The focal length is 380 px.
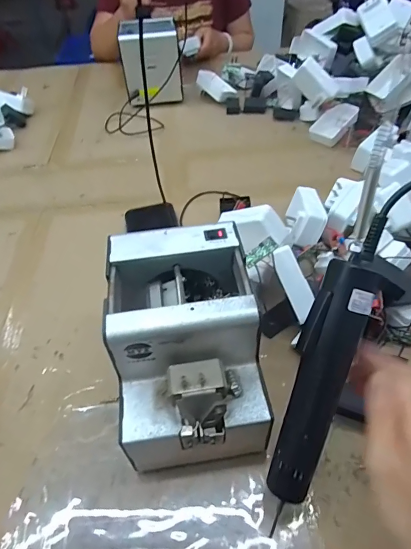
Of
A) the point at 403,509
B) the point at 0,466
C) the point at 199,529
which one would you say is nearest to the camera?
the point at 403,509

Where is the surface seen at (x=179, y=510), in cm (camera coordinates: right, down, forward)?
(-2.3, 20.9, 33.4)

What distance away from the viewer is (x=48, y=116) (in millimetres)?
857

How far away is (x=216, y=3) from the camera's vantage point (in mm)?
1154

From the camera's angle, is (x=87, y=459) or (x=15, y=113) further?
(x=15, y=113)

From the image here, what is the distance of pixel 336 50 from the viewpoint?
2.583 feet

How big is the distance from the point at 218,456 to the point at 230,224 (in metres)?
0.221

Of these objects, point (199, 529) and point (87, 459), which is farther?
point (87, 459)

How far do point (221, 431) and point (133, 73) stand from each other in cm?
79.9

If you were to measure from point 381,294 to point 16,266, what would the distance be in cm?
48.5

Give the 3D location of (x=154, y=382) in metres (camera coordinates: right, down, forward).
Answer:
(-0.045, 0.094, 0.328)

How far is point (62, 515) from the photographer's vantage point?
333 millimetres

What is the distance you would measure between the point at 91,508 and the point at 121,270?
215mm

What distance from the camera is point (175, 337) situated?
300 millimetres

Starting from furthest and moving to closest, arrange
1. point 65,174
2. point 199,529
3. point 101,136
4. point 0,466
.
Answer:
point 101,136 → point 65,174 → point 0,466 → point 199,529

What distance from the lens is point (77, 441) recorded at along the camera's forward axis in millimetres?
376

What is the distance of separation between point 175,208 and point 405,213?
33.1 centimetres

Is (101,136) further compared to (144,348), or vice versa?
(101,136)

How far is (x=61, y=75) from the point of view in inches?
40.20

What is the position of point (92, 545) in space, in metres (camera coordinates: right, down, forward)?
(-0.096, 0.230, 0.321)

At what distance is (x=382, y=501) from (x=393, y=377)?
0.271 feet

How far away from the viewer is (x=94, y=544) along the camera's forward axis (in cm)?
32.1

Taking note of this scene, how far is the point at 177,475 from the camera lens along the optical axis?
1.153 ft
